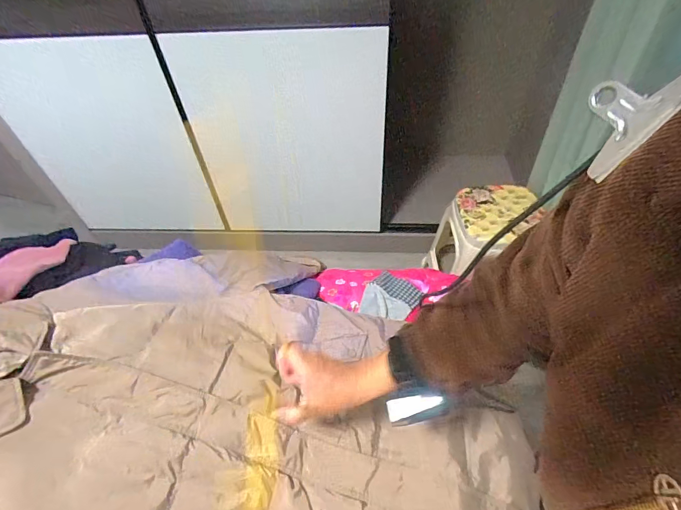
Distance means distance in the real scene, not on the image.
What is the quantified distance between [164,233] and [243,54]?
106.8cm

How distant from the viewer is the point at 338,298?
0.896 meters

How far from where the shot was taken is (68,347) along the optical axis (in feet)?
1.709

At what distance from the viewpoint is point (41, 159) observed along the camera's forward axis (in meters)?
1.449

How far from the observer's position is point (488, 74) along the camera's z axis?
1.317m

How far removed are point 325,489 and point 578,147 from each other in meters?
1.028

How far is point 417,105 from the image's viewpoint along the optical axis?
131.9cm

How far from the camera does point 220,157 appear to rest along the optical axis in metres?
1.376

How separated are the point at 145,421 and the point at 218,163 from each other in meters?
1.072

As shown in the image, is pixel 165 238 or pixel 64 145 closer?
pixel 64 145

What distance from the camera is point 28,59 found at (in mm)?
1199

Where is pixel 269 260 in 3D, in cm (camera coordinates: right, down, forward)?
(-18.0, 1.3, 94.0)

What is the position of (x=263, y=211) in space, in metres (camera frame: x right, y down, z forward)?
(-0.335, -0.187, 1.610)

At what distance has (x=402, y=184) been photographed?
1672 mm

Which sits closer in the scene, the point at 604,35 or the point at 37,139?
the point at 604,35

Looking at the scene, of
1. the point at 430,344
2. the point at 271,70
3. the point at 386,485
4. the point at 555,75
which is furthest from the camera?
the point at 555,75

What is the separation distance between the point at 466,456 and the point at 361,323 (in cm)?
28.7

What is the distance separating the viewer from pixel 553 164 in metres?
1.122

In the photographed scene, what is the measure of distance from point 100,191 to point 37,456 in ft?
4.680

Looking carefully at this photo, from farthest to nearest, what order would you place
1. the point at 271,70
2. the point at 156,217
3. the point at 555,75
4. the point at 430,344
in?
the point at 156,217
the point at 555,75
the point at 271,70
the point at 430,344

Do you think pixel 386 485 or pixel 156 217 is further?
pixel 156 217

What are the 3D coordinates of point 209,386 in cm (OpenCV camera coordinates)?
(-19.8, 19.9, 56.1)

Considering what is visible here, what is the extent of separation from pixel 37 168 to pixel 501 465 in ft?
6.052
